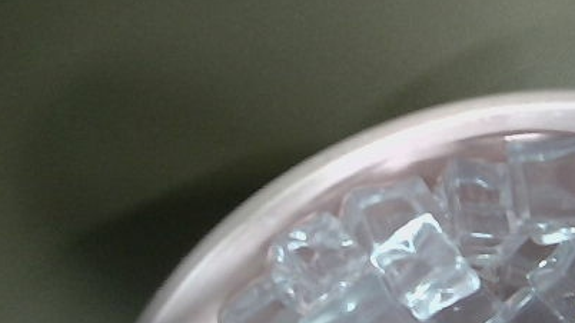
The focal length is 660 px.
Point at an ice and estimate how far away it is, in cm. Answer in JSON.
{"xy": [551, 167], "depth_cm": 16.8}
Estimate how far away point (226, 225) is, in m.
0.130
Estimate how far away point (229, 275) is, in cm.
16.7
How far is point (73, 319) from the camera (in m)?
0.232
